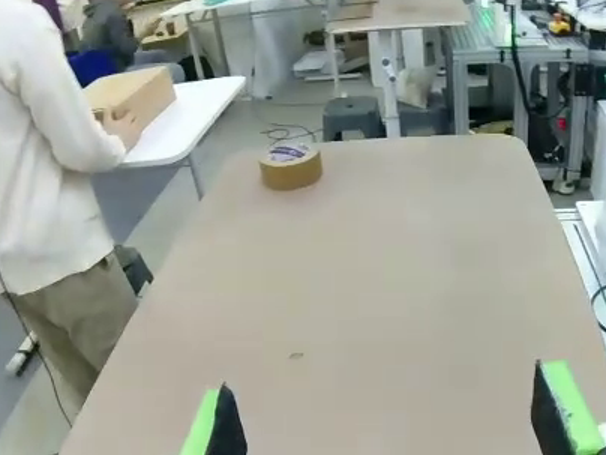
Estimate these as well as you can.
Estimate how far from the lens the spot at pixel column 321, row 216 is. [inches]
33.6 in, roughly.
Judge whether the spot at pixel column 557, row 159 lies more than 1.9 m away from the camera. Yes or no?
Yes
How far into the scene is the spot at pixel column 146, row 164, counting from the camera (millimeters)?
Approximately 1194 mm.
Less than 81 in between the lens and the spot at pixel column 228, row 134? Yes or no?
No
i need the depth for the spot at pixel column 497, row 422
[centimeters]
Roughly 48.3 cm.
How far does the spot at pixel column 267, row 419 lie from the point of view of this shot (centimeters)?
53.4 cm.
